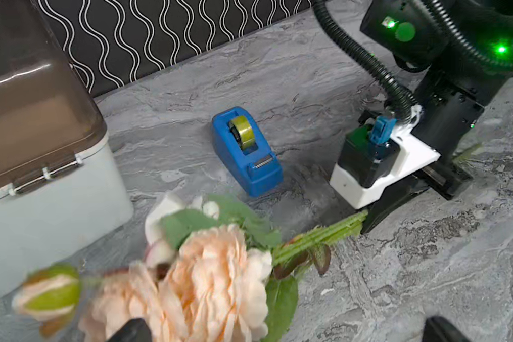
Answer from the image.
length estimate for the blue tape dispenser: 12 centimetres.
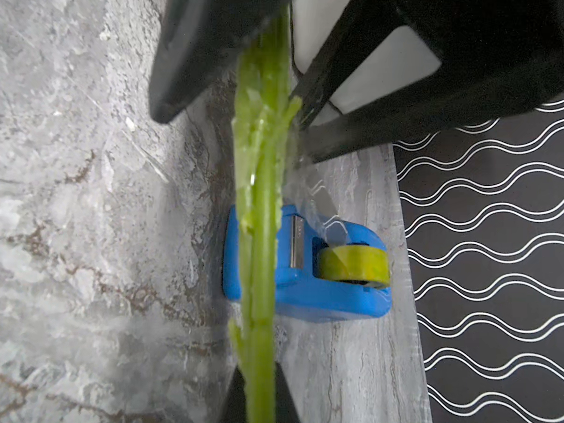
length estimate for the yellowish roll: 4 centimetres.
